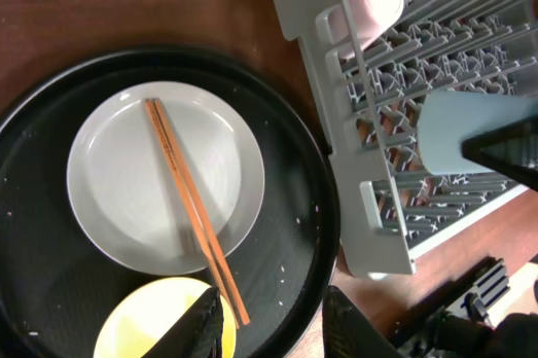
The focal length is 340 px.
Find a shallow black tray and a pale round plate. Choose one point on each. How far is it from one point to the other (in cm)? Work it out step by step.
Shallow black tray: at (35, 282), depth ≈ 28.4 cm
Pale round plate: at (124, 199), depth ≈ 31.9 cm
Difference across the image ≈ 9.4 cm
Depth difference = 31.9 − 28.4 = 3.5 cm
Total distance = √(difference across the image² + depth difference²) = √(9.4² + 3.5²) = 10.0 cm
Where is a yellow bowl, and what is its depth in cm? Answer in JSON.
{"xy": [149, 310], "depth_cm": 30.7}
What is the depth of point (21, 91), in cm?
28.9
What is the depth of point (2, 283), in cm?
27.4
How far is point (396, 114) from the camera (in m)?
0.476
